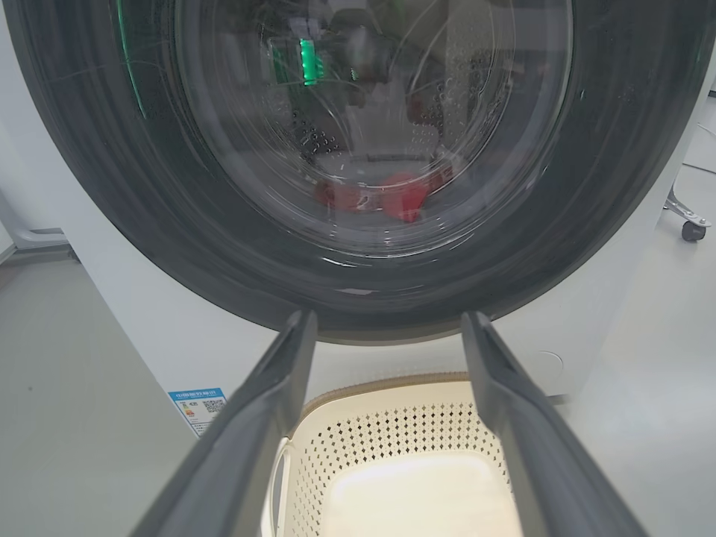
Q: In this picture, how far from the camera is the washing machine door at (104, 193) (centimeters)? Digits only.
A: 28.6
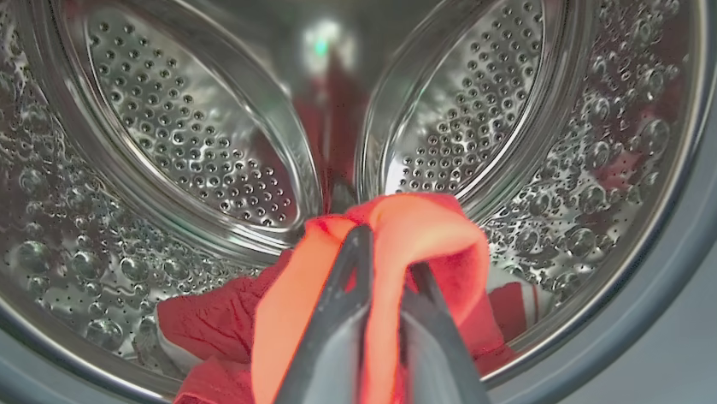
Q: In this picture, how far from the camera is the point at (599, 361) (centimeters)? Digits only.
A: 15.8
